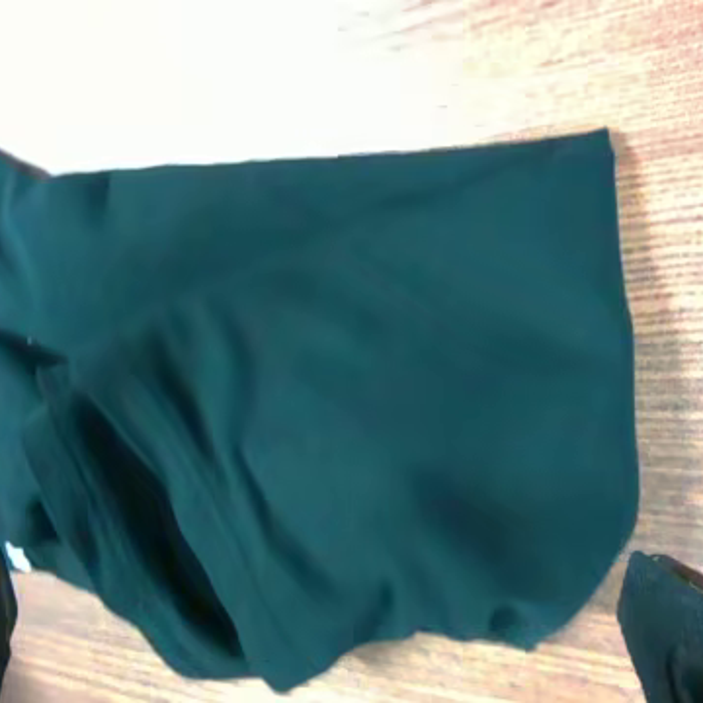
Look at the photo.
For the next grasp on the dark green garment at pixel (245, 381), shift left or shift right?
Pretty sure it's left.
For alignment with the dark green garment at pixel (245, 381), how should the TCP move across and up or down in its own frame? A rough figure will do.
Shift 3 cm to the left and 3 cm down.
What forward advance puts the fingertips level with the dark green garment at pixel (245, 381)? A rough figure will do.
Approximately 13 cm.
